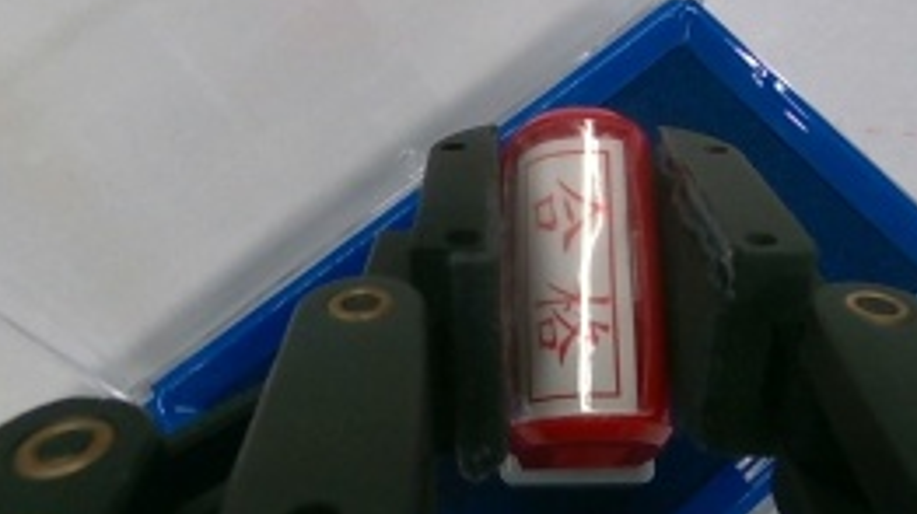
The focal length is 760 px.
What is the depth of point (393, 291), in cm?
8.2
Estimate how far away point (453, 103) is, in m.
0.170
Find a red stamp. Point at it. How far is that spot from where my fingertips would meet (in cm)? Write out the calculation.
Where the fingertips would meet: at (558, 233), depth ≈ 10.8 cm
Red stamp: at (582, 298), depth ≈ 10.0 cm
Ahead = object depth - fingertip depth = 10.0 - 10.8 = -0.8 cm
Right of the fingertips ≈ 0.3 cm
Down from the fingertips ≈ 0.9 cm
Total distance = √(ahead² + right² + down²) = √((-0.8)² + 0.3² + 0.9²) = 1.2 cm
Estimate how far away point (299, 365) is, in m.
0.070
